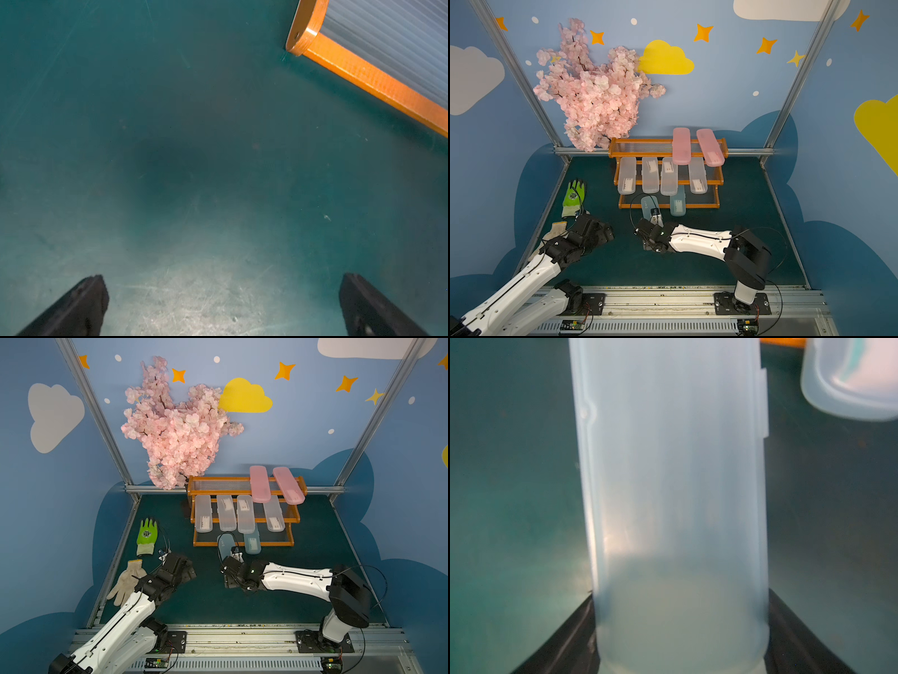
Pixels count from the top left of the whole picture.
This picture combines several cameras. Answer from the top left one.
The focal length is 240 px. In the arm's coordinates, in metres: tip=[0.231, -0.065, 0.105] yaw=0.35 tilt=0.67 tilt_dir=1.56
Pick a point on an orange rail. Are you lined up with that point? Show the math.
Orange rail: at (382, 84)
Spot straight below the gripper: (191, 226)
Error right in the picture ~ 0.168 m
Error up in the picture ~ 0.110 m
Picture right, in the arm's axes = (cos(yaw), sin(yaw)) = (cos(0.35), sin(0.35)) = (0.939, 0.343)
Picture up, in the arm's axes = (-sin(yaw), cos(yaw)) = (-0.343, 0.939)
Move = error right * picture right + error up * picture up = 0.168 * (0.939, 0.343) + 0.110 * (-0.343, 0.939) = (0.120, 0.161) m
Target = tip + move = (0.231, -0.065) + (0.120, 0.161) = (0.351, 0.096) m
Length of the move = sqrt(0.120**2 + 0.161**2) = 0.201 m
Lined up (within 0.02 m)? 0.201 >= 0.02, so no
